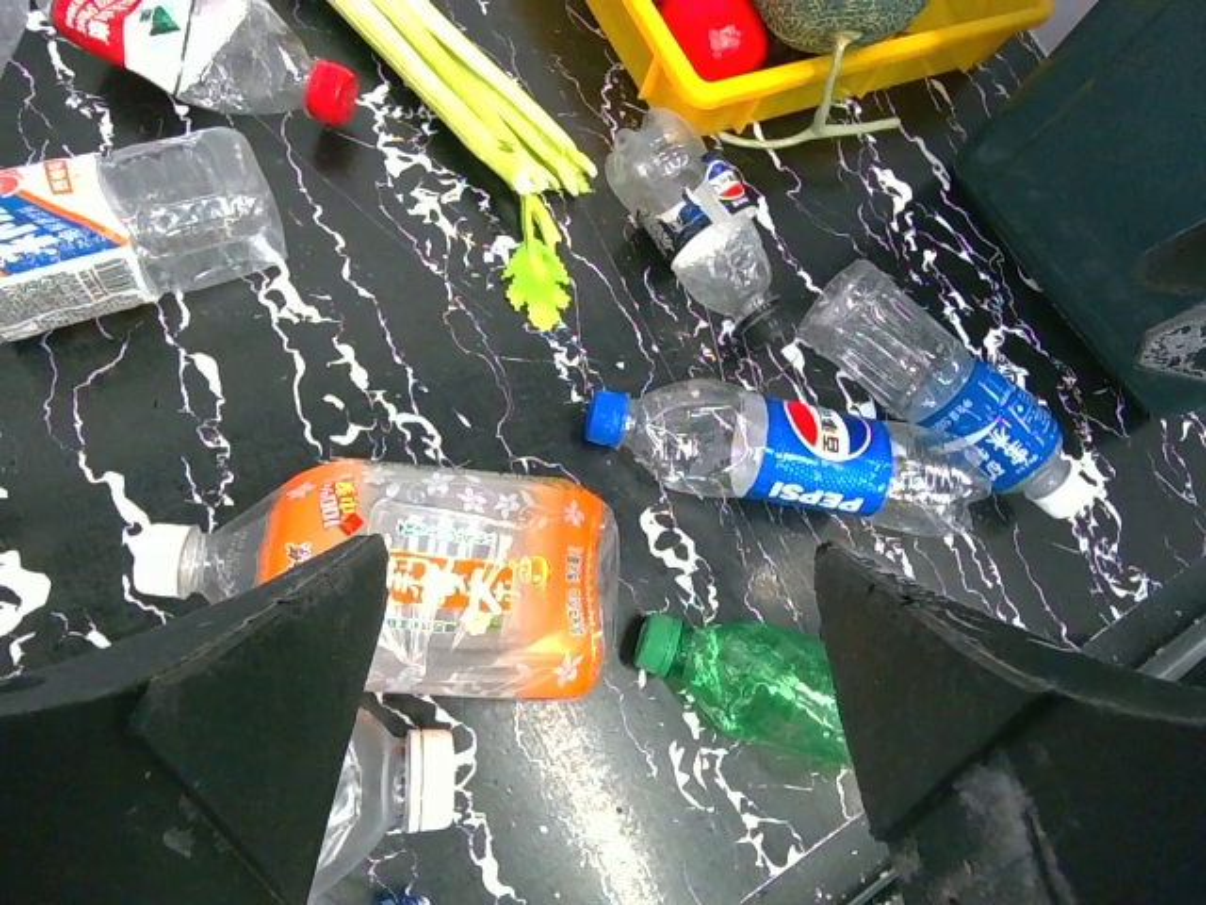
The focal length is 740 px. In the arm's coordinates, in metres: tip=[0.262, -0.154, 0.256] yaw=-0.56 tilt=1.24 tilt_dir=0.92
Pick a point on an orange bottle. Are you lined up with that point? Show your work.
Orange bottle: pixel (434, 575)
Where the gripper would land, going straight down: (486, 646)
Offset right in the image ≈ -0.024 m
Offset up in the image ≈ 0.027 m
Image right, in the arm's axes = (cos(yaw), sin(yaw)) = (cos(-0.56), sin(-0.56)) = (0.847, -0.531)
Image up, in the arm's axes = (-sin(yaw), cos(yaw)) = (0.531, 0.847)
Move = offset right × image right + offset up × image up = -0.024 × (0.847, -0.531) + 0.027 × (0.531, 0.847) = (-0.006, 0.036) m
Goal = tip + move = (0.262, -0.154) + (-0.006, 0.036) = (0.256, -0.118) m
Length of the move = √((-0.006)² + 0.036²) = 0.036 m
Lined up (within 0.02 m)? 0.036 ≥ 0.02, so no
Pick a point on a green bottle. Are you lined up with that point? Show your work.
Green bottle: pixel (754, 683)
Where the gripper would land, going straight down: (486, 646)
Offset right in the image ≈ 0.136 m
Offset up in the image ≈ -0.009 m
Image right, in the arm's axes = (cos(yaw), sin(yaw)) = (cos(-0.56), sin(-0.56)) = (0.847, -0.531)
Image up, in the arm's axes = (-sin(yaw), cos(yaw)) = (0.531, 0.847)
Move = offset right × image right + offset up × image up = 0.136 × (0.847, -0.531) + (-0.009) × (0.531, 0.847) = (0.110, -0.080) m
Goal = tip + move = (0.262, -0.154) + (0.110, -0.080) = (0.372, -0.234) m
Length of the move = √(0.110² + (-0.080)²) = 0.136 m
Lined up (within 0.02 m)? 0.136 ≥ 0.02, so no
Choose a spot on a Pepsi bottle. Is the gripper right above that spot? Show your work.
Pepsi bottle: pixel (811, 453)
Where the gripper would land, going straight down: (486, 646)
Offset right in the image ≈ 0.172 m
Offset up in the image ≈ 0.112 m
Image right, in the arm's axes = (cos(yaw), sin(yaw)) = (cos(-0.56), sin(-0.56)) = (0.847, -0.531)
Image up, in the arm's axes = (-sin(yaw), cos(yaw)) = (0.531, 0.847)
Move = offset right × image right + offset up × image up = 0.172 × (0.847, -0.531) + 0.112 × (0.531, 0.847) = (0.205, 0.004) m
Goal = tip + move = (0.262, -0.154) + (0.205, 0.004) = (0.467, -0.150) m
Length of the move = √(0.205² + 0.004²) = 0.205 m
Lined up (within 0.02 m)? 0.205 ≥ 0.02, so no
